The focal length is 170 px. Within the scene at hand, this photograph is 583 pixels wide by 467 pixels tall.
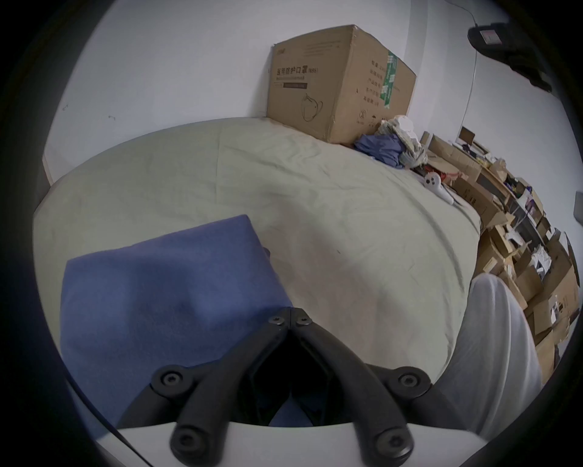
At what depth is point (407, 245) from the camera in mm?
230

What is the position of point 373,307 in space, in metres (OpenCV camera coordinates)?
(0.084, 0.075, 0.154)

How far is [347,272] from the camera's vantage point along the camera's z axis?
182 millimetres

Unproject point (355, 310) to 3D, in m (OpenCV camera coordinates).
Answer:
(0.062, 0.075, 0.151)

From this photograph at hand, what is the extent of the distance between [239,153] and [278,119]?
2.072 feet

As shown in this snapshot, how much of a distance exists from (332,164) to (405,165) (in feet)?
1.172

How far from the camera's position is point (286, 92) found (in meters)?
0.681

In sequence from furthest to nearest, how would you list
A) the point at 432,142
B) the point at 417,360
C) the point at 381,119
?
1. the point at 432,142
2. the point at 381,119
3. the point at 417,360

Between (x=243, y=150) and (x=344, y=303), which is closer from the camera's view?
(x=344, y=303)

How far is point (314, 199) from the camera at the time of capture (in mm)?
270

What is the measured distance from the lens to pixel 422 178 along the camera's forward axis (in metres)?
0.506

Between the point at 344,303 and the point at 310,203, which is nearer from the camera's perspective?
the point at 344,303

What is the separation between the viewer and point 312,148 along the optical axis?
469 millimetres

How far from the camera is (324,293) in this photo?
0.161m

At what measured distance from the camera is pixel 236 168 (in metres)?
0.315

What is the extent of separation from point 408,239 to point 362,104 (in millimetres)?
594

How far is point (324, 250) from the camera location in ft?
0.657

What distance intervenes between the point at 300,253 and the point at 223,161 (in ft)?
0.910

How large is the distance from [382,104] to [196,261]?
874mm

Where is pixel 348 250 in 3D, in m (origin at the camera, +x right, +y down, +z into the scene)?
(0.070, 0.020, 0.206)

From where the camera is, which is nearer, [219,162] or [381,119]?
[219,162]

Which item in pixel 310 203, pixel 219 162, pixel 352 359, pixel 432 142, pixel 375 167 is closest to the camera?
pixel 352 359

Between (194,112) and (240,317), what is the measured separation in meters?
1.062
